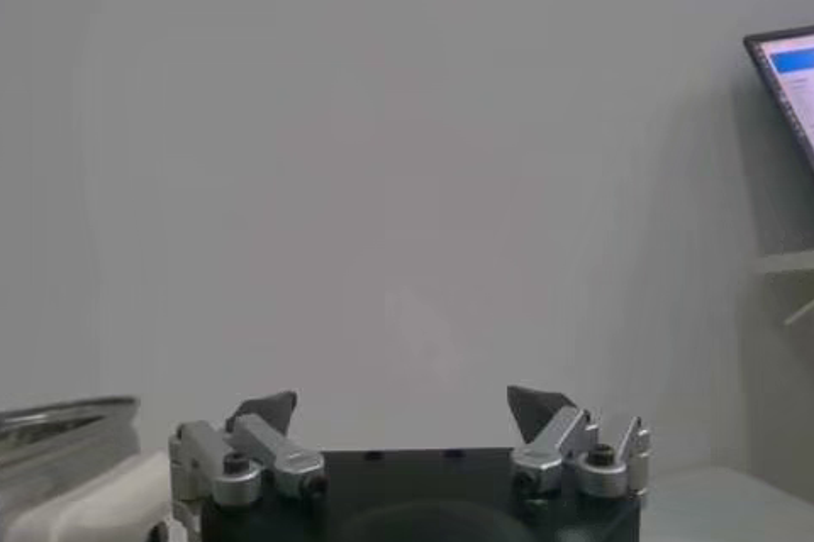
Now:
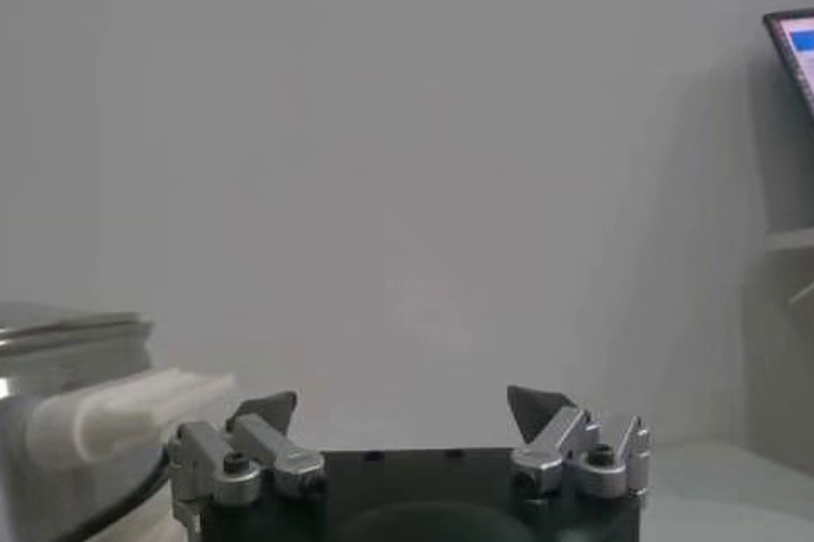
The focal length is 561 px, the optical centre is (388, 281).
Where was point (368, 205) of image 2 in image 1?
[359, 244]
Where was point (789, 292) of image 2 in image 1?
[783, 312]
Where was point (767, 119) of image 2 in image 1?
[753, 140]
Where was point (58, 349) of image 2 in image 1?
[42, 456]
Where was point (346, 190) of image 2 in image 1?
[337, 230]
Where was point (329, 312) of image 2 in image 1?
[325, 353]
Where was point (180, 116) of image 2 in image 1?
[170, 164]
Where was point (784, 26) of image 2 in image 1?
[764, 48]
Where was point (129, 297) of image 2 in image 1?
[126, 346]
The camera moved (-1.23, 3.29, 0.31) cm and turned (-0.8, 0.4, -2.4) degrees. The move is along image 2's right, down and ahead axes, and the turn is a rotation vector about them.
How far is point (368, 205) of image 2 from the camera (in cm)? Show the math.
In image 1: (359, 244)
Lens distortion: small
Without the rotation = (359, 244) rotated by (0.8, -0.4, 2.4) degrees = (357, 235)
Disparity in y = 235 − 205 = 30 px
Pixels from centre = 235 − 281 = -46 px
Depth = (focal length × move down − pixels from centre × move ahead) ÷ disparity = (561 × 3.29 − (-46) × 0.31) ÷ 30 = (1845.69 − (-14.26)) ÷ 30 = 1859.95 ÷ 30 = 62.0 cm
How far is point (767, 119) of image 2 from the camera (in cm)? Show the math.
In image 1: (753, 140)
Lens distortion: small
Without the rotation = (753, 140) rotated by (0.8, -0.4, 2.4) degrees = (754, 148)
Disparity in y = 148 − 119 = 29 px
Pixels from centre = 148 − 281 = -133 px
Depth = (focal length × move down − pixels from centre × move ahead) ÷ disparity = (561 × 3.29 − (-133) × 0.31) ÷ 29 = (1845.69 − (-41.23)) ÷ 29 = 1886.92 ÷ 29 = 65.1 cm
